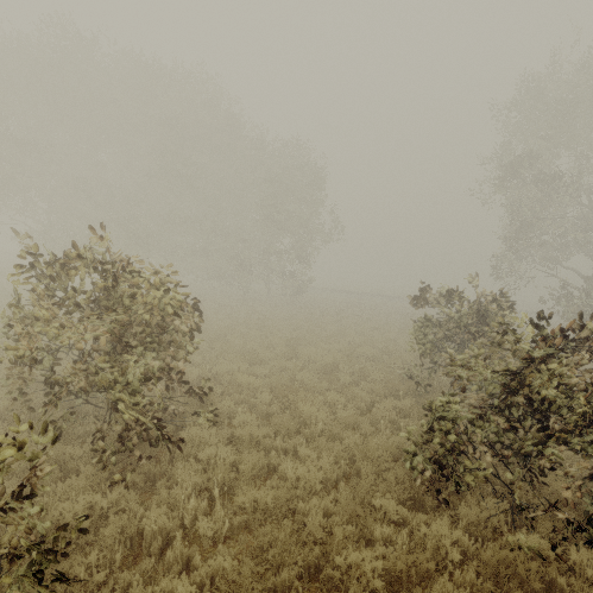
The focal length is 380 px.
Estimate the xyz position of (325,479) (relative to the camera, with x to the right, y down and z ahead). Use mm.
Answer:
(486, 3144, 6266)

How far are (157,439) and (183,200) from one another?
2680cm

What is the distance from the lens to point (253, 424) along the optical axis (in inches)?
302

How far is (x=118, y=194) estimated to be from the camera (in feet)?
107

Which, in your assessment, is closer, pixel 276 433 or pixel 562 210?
pixel 276 433

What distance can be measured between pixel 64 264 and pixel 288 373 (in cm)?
676

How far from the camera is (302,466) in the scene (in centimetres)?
637

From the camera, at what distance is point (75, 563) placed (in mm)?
3553

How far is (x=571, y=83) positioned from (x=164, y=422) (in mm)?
28754

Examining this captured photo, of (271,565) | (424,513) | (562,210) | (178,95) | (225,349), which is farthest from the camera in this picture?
(178,95)

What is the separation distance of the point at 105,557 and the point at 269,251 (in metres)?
23.9

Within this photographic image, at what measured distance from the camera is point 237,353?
1322 centimetres

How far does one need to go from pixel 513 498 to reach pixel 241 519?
13.6 ft

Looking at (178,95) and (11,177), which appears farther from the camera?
(178,95)

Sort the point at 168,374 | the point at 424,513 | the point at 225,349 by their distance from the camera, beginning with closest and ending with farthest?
1. the point at 424,513
2. the point at 168,374
3. the point at 225,349

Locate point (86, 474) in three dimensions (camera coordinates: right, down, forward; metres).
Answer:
(-3.12, 2.66, 5.44)

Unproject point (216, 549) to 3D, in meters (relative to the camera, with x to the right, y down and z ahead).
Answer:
(-1.00, 3.19, 4.53)

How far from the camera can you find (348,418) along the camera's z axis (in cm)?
821

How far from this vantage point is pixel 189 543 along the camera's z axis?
478 centimetres

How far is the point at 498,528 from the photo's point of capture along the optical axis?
5.58m

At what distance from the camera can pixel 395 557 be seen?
443cm

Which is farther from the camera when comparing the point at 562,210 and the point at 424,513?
the point at 562,210
